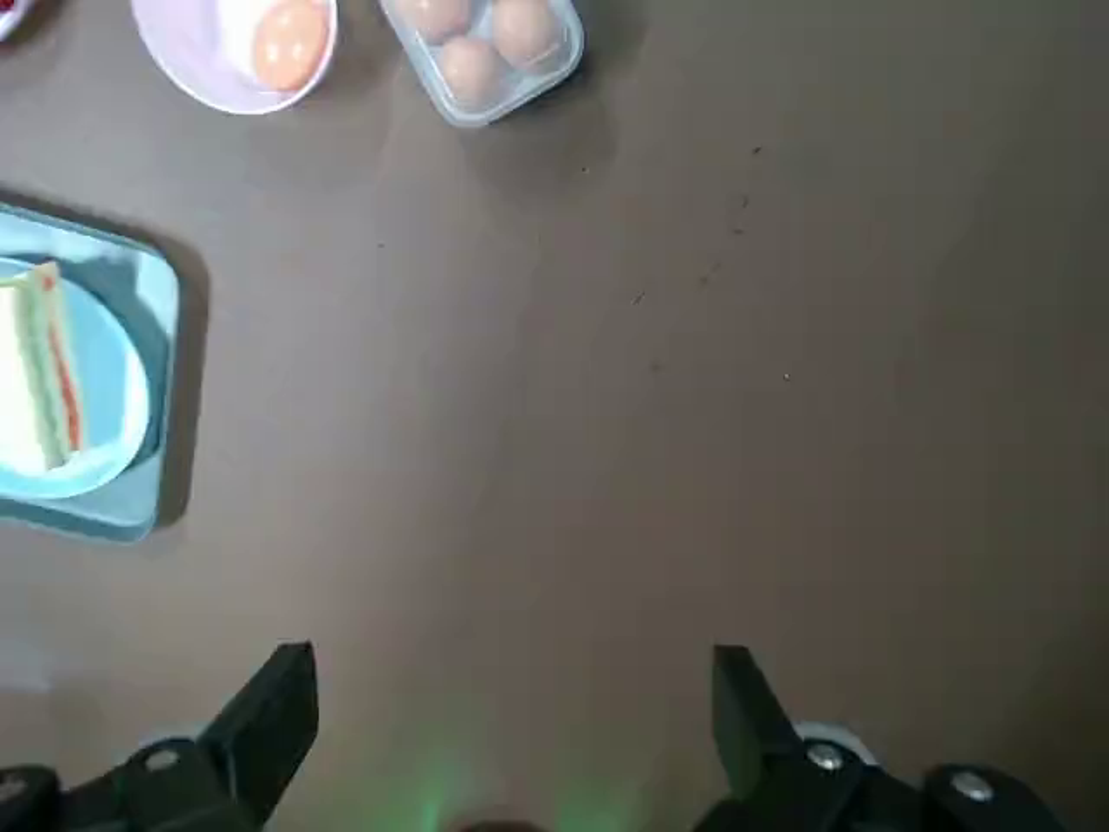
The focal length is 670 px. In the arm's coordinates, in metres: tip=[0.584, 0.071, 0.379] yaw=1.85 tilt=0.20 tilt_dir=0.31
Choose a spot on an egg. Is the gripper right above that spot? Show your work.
Egg: at (525, 25)
Going straight down, the gripper lands at: (542, 337)
Gap right in the picture ≈ -0.005 m
Gap up in the picture ≈ 0.197 m
Picture right, in the arm's axes = (cos(yaw), sin(yaw)) = (cos(1.85), sin(1.85)) = (-0.276, 0.961)
Picture up, in the arm's axes = (-sin(yaw), cos(yaw)) = (-0.961, -0.276)
Move = gap right × picture right + gap up × picture up = -0.005 × (-0.276, 0.961) + 0.197 × (-0.961, -0.276) = (-0.188, -0.059) m
Target = tip + move = (0.584, 0.071) + (-0.188, -0.059) = (0.396, 0.012) m
Distance to move = √((-0.188)² + (-0.059)²) = 0.197 m
Lined up (within 0.02 m)? 0.197 ≥ 0.02, so no
